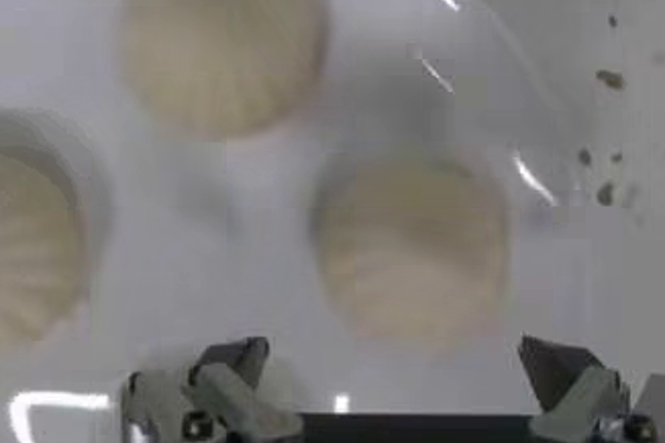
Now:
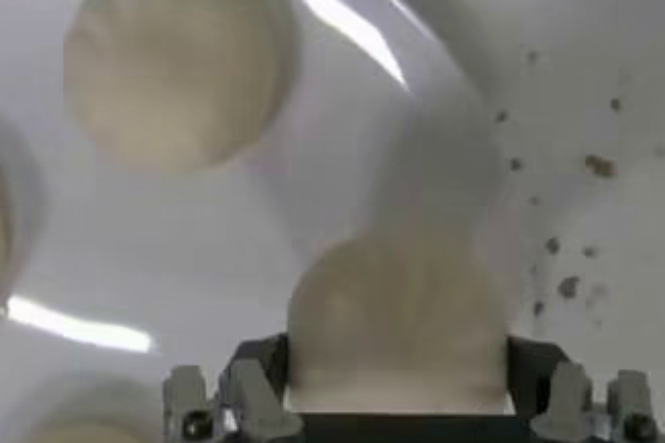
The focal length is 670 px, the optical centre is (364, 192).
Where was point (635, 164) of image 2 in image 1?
[639, 74]
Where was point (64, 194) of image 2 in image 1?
[130, 177]
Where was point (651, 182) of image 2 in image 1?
[658, 86]
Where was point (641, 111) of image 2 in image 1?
[637, 24]
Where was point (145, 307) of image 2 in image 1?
[226, 273]
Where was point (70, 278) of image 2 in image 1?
[149, 258]
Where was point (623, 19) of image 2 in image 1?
out of view
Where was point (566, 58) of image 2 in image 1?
out of view
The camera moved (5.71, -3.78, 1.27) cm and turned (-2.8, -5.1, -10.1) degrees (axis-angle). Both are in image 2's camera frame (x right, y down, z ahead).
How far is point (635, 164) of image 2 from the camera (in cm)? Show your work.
Match in image 1: (639, 74)
Lens distortion: small
With the camera's turn undone = (639, 74) rotated by (2.8, 5.1, 10.1) degrees = (735, 92)
Parallax in x = 735 - 635 = 100 px
Pixels from centre = 735 - 364 = 371 px
Depth = (focal length · move right - pixels from centre · move ahead) / parallax = (670 · 5.71 - 371 · 1.27) / 100 = (3825.7 - 471.17) / 100 = 3354.53 / 100 = 33.5 cm
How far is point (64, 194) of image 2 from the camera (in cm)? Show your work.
Match in image 1: (130, 177)
Lens distortion: small
With the camera's turn undone = (130, 177) rotated by (2.8, 5.1, 10.1) degrees = (203, 110)
Parallax in x = 203 - 64 = 139 px
Pixels from centre = 203 - 364 = -161 px
Depth = (focal length · move right - pixels from centre · move ahead) / parallax = (670 · 5.71 - (-161) · 1.27) / 139 = (3825.7 - (-204.47)) / 139 = 4030.17 / 139 = 29.0 cm
